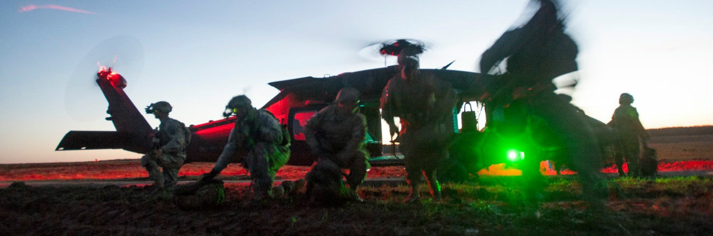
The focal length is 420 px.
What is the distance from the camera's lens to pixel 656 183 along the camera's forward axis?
583 centimetres

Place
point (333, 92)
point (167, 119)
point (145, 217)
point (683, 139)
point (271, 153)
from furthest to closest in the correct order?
point (683, 139), point (333, 92), point (167, 119), point (271, 153), point (145, 217)

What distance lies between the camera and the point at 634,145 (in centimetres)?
759

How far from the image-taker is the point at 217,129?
458 inches

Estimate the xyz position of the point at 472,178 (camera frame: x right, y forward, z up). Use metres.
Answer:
(2.24, 8.09, -1.16)

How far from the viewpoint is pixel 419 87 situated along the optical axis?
428 cm

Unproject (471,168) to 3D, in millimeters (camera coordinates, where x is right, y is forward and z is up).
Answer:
(2201, 8025, -972)

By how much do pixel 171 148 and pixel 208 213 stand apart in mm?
3215

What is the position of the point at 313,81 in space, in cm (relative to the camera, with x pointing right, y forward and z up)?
(-107, 1021, 90)

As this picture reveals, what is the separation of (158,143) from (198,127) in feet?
17.0

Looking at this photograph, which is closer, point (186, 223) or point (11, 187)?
point (186, 223)

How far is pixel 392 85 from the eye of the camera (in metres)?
4.41

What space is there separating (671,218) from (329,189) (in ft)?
9.31

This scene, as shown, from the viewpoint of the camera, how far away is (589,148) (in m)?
3.33

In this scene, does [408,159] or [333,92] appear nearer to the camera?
[408,159]

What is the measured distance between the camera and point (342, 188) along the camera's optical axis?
14.5 feet

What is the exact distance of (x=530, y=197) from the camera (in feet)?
12.4

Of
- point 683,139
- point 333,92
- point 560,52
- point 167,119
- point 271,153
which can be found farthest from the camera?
point 683,139

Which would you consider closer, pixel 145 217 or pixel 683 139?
pixel 145 217

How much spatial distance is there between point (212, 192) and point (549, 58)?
3.55 m

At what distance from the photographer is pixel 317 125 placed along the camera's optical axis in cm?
499

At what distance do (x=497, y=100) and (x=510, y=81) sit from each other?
0.91ft

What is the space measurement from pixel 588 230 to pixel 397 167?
1405 centimetres
